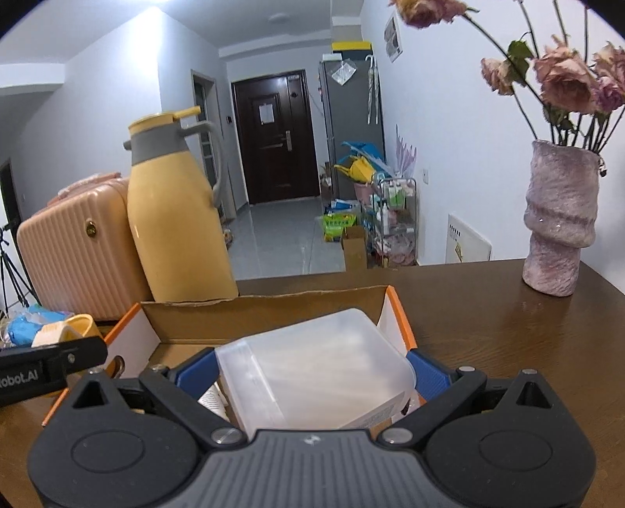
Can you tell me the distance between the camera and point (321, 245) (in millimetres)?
2831

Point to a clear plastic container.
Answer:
(316, 371)

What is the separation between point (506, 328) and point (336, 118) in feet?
8.916

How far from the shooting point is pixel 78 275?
1.239 ft

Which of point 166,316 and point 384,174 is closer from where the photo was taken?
point 166,316

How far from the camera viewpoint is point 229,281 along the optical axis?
44.6cm

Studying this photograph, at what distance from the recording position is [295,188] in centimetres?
446.2

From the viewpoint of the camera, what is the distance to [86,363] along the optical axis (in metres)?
0.114

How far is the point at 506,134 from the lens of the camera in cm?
70.3

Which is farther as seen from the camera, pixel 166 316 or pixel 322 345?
pixel 166 316

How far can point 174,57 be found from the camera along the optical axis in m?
2.070

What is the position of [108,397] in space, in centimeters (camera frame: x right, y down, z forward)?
(-5.6, 3.2, 6.0)

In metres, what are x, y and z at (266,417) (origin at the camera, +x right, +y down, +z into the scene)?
(-0.017, 0.049, 0.097)

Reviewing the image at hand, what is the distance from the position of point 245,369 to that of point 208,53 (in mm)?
4457

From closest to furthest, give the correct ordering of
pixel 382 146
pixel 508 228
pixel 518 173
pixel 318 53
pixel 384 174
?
1. pixel 518 173
2. pixel 508 228
3. pixel 384 174
4. pixel 382 146
5. pixel 318 53

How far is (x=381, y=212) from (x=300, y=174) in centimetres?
277.4

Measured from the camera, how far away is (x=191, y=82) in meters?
2.526

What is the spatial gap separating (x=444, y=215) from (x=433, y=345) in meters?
1.265
